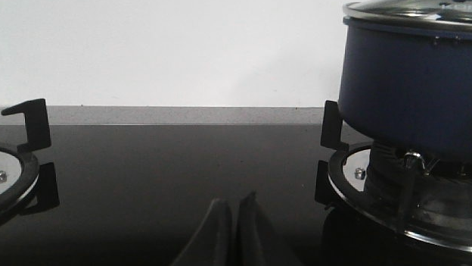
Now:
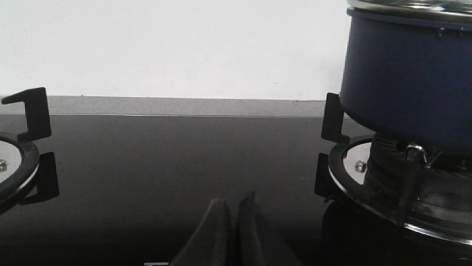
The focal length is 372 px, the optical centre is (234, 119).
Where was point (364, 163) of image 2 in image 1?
[364, 170]
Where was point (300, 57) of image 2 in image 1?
[299, 64]
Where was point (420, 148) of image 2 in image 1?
[419, 155]
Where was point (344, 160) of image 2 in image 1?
[344, 167]
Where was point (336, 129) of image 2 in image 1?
[336, 136]
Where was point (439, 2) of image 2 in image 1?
[434, 10]
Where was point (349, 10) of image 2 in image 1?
[345, 19]
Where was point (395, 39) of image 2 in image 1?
[392, 47]
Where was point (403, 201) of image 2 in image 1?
[403, 208]
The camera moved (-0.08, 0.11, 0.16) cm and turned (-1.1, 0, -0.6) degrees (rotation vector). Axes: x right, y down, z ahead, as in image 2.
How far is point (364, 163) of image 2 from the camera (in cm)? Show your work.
Match in image 1: (364, 170)
Lens distortion: small
Without the rotation = (364, 170) rotated by (1.1, 0, 0.6) degrees = (363, 164)
Parallax in x = 363 - 364 = -1 px, too small to triangulate
Estimated depth ~ 34.5 cm
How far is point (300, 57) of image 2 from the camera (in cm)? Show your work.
Match in image 1: (299, 64)
Lens distortion: small
Without the rotation = (299, 64) rotated by (1.1, 0, 0.6) degrees = (300, 57)
Parallax in x = 300 - 300 = 0 px, too small to triangulate
Estimated depth ~ 55.5 cm
